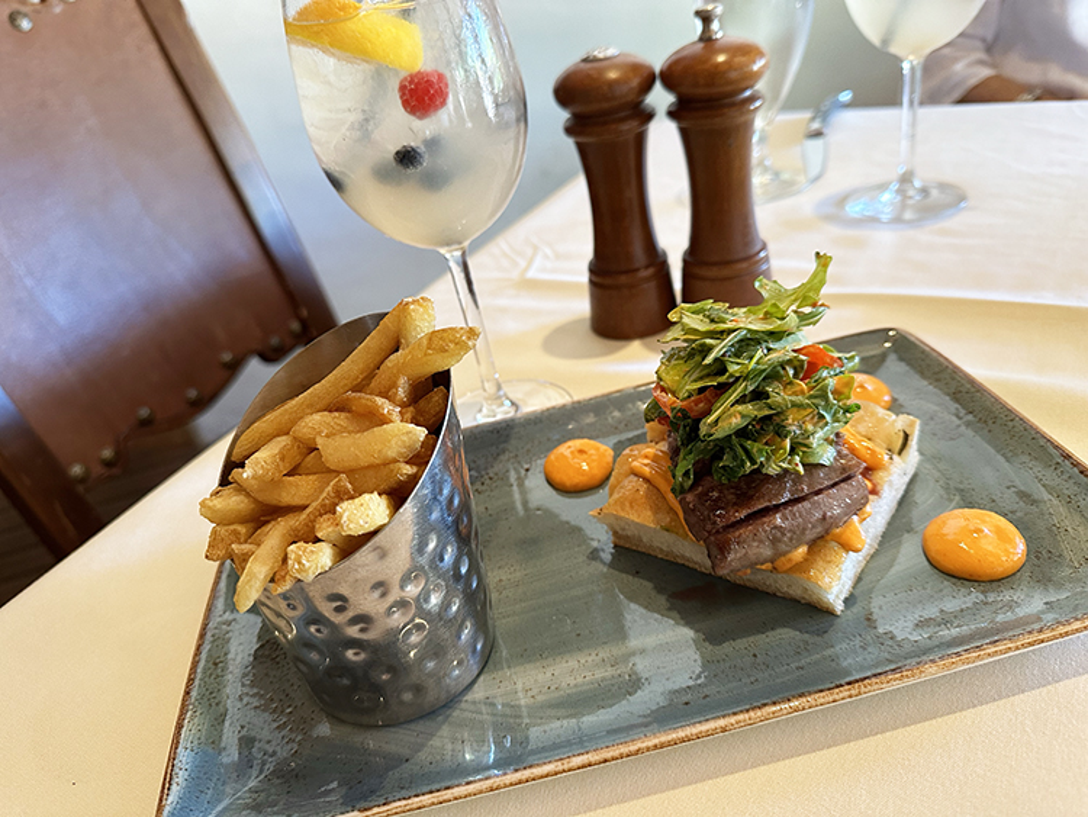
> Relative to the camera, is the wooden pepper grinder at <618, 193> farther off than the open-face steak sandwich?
yes
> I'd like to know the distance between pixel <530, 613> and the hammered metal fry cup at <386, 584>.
2.9in
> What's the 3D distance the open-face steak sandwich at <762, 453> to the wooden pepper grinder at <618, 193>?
7.6in
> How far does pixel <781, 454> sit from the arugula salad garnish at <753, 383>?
1.1in
